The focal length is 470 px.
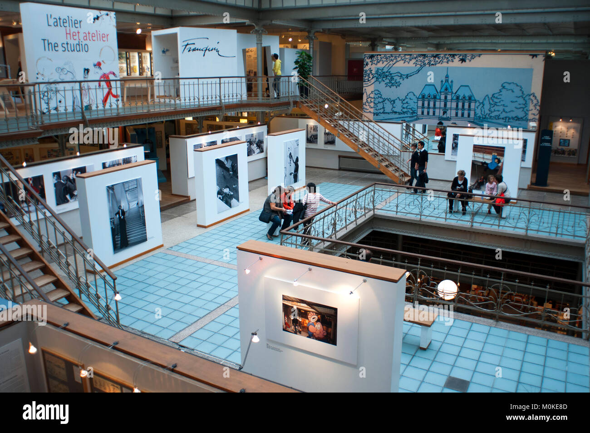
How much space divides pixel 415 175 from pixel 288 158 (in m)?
4.72

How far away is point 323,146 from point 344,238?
976cm

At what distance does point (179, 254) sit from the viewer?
11.9 m

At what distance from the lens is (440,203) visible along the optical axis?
1556 centimetres

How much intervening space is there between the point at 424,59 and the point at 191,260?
14340 mm

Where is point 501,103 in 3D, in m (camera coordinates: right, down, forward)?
(8.44, -4.63, 19.12)

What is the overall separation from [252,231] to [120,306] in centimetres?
508

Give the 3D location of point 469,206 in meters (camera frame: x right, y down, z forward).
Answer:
(5.78, -0.33, 15.42)

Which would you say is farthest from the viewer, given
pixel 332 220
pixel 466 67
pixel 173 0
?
pixel 466 67

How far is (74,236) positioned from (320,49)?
70.2 feet

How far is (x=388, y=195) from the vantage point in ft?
55.5

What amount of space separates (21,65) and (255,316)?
15.2m

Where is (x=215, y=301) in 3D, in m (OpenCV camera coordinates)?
(-1.62, 1.71, 9.48)

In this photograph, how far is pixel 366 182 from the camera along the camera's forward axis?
62.3 ft

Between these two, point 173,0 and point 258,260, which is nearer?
point 258,260

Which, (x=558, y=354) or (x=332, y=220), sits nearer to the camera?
(x=558, y=354)

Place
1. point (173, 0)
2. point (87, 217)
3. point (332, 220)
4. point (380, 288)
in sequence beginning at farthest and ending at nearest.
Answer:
1. point (173, 0)
2. point (332, 220)
3. point (87, 217)
4. point (380, 288)

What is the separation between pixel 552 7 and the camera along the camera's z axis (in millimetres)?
14984

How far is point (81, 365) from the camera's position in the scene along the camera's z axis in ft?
13.2

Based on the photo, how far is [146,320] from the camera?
871 cm

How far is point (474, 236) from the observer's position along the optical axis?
13.5 m

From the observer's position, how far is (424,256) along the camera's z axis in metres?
8.18

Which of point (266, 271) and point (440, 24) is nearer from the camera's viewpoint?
point (266, 271)
